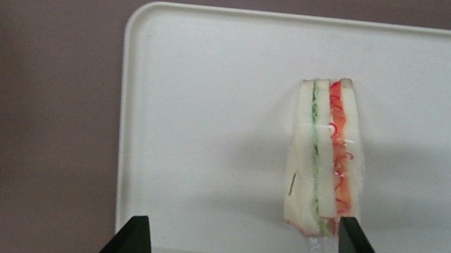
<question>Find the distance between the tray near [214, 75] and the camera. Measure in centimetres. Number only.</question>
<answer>31.8</answer>
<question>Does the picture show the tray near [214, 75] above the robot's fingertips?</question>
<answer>yes</answer>
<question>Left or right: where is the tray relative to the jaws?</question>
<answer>left</answer>
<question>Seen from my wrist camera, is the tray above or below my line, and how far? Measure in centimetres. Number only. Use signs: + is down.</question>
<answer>-6.6</answer>
